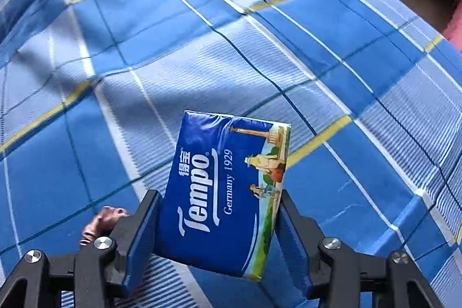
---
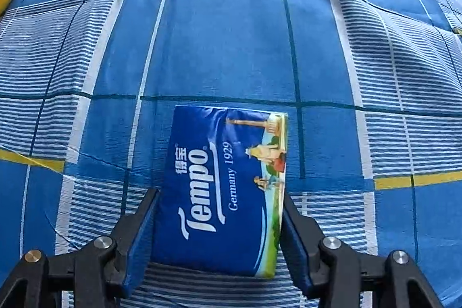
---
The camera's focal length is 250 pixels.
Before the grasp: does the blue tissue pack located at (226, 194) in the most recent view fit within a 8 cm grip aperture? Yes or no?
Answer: yes
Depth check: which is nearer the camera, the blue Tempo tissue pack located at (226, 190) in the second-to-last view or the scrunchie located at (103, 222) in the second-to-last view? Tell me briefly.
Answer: Going with the blue Tempo tissue pack.
